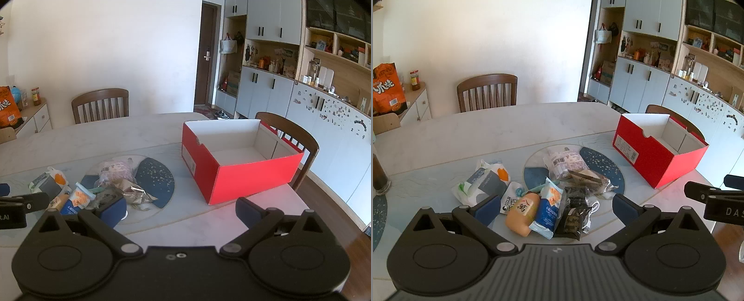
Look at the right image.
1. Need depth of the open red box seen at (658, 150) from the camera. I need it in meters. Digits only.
0.367
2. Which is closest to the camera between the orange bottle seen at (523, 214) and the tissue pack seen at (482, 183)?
orange bottle
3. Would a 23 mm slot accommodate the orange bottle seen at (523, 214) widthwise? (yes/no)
no
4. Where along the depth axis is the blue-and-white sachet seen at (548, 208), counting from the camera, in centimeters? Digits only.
27.0
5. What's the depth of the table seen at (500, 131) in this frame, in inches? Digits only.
21.0
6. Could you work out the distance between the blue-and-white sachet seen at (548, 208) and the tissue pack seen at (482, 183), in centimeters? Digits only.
13.2
